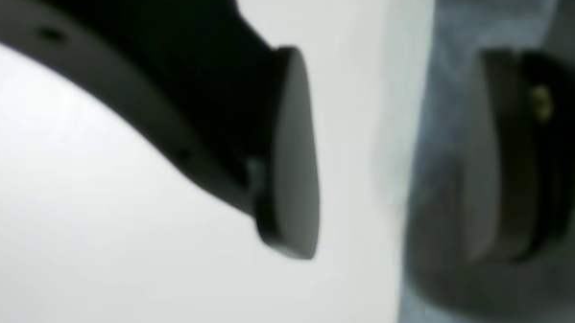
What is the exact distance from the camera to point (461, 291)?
140 mm

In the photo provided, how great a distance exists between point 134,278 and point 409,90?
0.100m

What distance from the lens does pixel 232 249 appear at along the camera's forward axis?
16.0cm

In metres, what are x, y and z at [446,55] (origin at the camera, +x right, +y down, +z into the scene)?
(0.047, -0.032, 0.150)

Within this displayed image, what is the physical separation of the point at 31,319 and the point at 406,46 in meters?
0.139

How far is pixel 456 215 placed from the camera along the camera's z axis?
143mm

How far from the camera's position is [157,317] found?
162mm

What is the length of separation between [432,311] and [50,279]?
114 millimetres

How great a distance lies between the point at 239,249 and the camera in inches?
6.29

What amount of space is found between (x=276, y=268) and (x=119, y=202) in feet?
0.173

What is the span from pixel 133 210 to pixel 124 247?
0.038ft

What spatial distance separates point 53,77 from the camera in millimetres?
184

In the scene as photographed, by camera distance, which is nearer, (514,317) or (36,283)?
(514,317)

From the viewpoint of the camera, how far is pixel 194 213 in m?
0.165

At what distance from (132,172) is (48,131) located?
0.098ft

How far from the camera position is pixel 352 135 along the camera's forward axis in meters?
0.157

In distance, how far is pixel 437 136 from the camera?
5.82 inches

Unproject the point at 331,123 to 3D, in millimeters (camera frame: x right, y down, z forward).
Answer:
(13, -12, 160)

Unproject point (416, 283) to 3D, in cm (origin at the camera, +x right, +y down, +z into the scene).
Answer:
(3.6, 3.5, 14.4)
